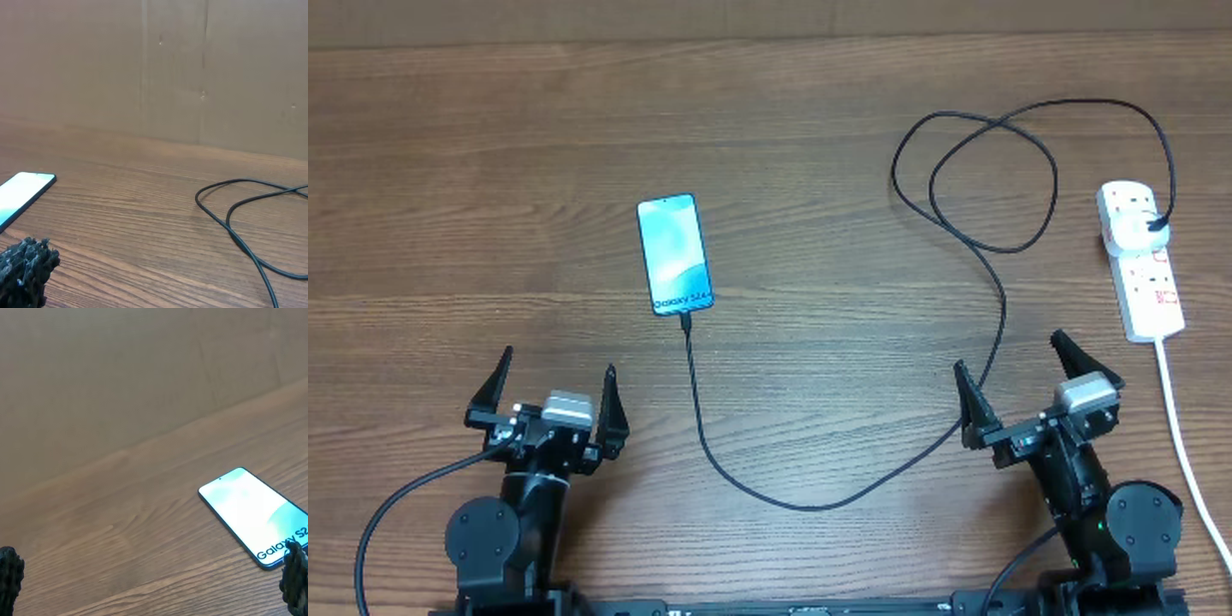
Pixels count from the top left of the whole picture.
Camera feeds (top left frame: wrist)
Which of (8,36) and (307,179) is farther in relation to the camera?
(8,36)

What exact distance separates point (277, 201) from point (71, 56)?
586 mm

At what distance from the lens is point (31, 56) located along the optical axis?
0.761 metres

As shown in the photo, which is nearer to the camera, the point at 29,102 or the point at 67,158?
the point at 67,158

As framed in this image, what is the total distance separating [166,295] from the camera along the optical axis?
0.966 ft

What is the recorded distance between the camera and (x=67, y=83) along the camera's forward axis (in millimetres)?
747

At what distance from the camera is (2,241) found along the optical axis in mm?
384

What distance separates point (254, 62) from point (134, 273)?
1.491 feet

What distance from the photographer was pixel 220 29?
1.803 ft

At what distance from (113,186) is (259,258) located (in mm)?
271

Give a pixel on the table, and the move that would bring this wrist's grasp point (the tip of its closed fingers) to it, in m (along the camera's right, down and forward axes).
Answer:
[258,192], offset (0.169, 0.033, 0.368)

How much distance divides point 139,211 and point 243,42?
389mm

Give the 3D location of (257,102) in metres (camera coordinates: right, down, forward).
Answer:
(0.221, -0.111, 0.573)

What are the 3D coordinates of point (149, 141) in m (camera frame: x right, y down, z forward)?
(-0.007, -0.030, 0.683)

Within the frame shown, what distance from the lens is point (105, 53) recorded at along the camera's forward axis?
2.209 feet

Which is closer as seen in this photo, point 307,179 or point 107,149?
point 307,179

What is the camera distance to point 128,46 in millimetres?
644

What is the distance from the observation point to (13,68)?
80.2 centimetres
